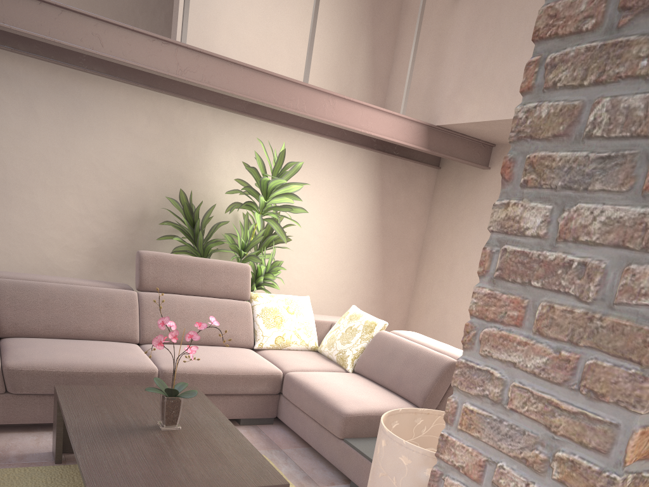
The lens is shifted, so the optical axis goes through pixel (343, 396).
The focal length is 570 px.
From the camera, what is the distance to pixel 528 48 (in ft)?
12.8

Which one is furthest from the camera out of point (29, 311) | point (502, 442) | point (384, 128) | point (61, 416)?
point (384, 128)

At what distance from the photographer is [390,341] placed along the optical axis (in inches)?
149

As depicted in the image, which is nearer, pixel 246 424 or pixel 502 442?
pixel 502 442

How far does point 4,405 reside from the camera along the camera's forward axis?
9.59 feet

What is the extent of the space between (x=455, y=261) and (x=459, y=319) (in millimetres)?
560

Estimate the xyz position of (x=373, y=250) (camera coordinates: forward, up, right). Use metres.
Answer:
(5.64, 1.43, 0.29)

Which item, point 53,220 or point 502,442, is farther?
point 53,220

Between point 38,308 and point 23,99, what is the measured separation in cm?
162

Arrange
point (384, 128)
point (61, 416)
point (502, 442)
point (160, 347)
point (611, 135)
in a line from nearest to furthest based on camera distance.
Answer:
point (611, 135)
point (502, 442)
point (160, 347)
point (61, 416)
point (384, 128)

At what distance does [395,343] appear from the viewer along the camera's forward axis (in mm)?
3740

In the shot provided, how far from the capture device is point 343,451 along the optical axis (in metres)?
3.08

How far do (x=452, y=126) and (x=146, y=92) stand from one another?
2.36m

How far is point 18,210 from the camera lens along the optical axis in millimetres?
4066

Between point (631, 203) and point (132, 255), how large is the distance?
14.2 ft

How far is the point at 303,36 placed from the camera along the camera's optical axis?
4.75 m

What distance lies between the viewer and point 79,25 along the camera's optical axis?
3329mm

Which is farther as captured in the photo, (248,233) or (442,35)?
(442,35)

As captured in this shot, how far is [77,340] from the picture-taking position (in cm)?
347

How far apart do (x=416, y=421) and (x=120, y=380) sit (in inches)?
81.4

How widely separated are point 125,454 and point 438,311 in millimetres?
4081

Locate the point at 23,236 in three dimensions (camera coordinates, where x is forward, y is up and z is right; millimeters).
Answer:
(4129, 1151, -2306)

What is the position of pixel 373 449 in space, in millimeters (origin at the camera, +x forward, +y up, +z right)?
(3025, -275, 156)
